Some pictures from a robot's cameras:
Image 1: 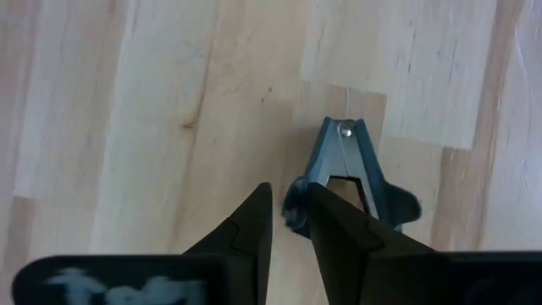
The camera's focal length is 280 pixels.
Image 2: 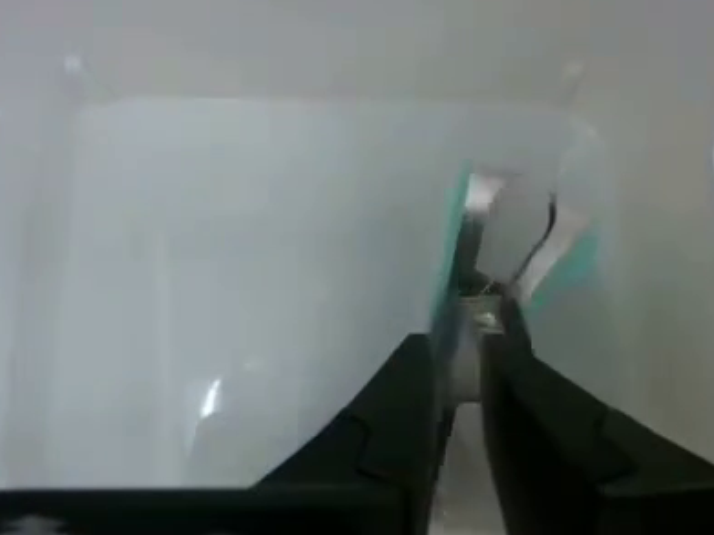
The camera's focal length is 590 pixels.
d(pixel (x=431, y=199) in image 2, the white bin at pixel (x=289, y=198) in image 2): 0.04 m
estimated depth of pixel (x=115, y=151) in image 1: 0.13 m
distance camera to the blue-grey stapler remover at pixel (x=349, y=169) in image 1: 0.12 m
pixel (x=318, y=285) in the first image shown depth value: 0.13 m
